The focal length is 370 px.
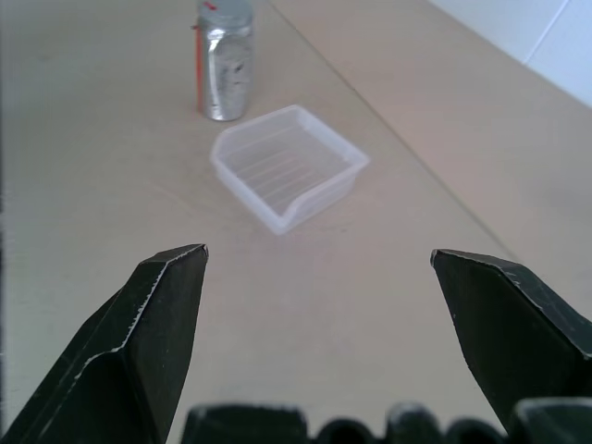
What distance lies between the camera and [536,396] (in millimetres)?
66

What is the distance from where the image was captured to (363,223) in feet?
1.145

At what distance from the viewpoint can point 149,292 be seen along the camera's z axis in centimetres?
6.8

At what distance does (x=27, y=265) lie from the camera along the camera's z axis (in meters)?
0.262

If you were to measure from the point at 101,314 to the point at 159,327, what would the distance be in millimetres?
10

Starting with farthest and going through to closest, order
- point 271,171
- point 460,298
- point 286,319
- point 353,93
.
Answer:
point 353,93
point 271,171
point 286,319
point 460,298

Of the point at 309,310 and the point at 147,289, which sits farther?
the point at 309,310

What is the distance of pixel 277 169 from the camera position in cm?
37.1

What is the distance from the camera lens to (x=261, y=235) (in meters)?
0.318

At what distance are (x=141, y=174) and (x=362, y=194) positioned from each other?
21.6 centimetres

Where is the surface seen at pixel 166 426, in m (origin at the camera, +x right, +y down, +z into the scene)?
(-0.025, 0.040, 0.071)

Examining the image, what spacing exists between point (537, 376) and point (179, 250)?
3.22 inches

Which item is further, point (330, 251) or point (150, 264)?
point (330, 251)

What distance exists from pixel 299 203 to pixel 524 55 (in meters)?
0.648

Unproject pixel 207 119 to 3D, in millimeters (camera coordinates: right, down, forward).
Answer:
(-95, -116, 408)

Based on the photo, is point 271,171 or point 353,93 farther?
point 353,93

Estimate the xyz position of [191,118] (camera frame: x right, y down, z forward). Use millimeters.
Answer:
(-112, -116, 404)

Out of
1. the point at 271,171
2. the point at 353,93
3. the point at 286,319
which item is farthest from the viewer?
the point at 353,93

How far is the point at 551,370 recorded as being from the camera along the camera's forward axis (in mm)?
62

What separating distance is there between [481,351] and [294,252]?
23.5 cm

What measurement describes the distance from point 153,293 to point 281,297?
219 millimetres

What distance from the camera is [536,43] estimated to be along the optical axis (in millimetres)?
656

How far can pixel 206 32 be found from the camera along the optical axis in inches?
13.12
